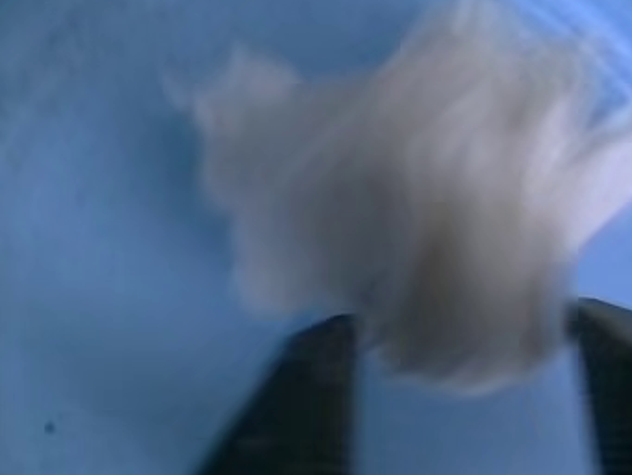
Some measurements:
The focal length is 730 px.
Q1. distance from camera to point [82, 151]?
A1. That's 12.3 cm.

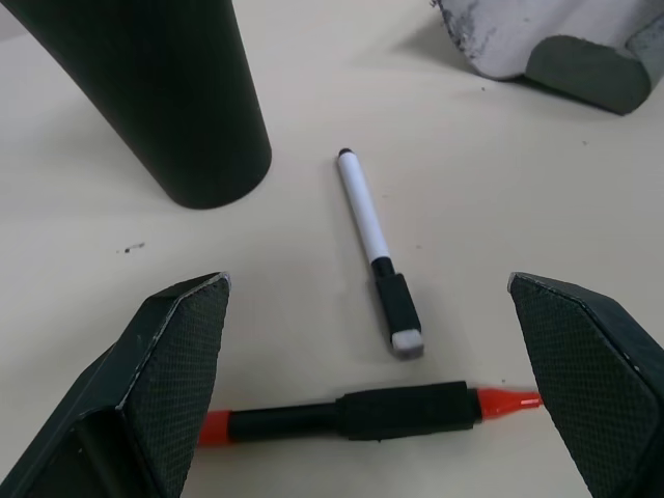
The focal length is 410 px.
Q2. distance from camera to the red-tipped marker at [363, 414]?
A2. That's 13.0 cm.

